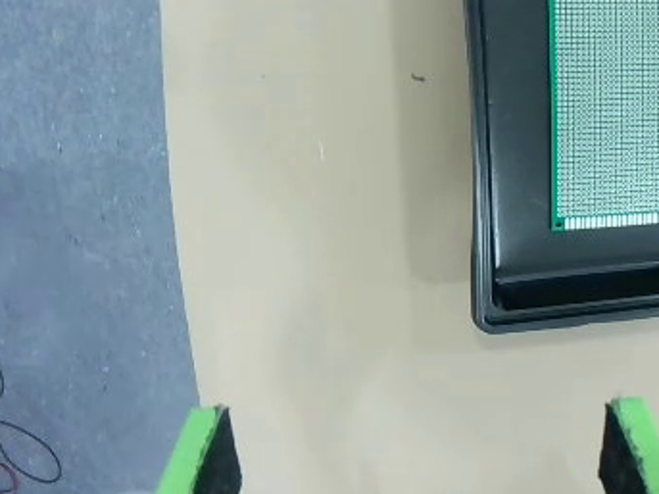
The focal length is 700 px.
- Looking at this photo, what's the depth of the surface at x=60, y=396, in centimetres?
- about 138.6 centimetres
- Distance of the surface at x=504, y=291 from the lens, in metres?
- about 0.302 metres
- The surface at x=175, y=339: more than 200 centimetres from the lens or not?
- no
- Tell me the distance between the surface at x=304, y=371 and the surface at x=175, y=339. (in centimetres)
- about 102.2 centimetres
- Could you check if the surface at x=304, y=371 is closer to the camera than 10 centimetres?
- no
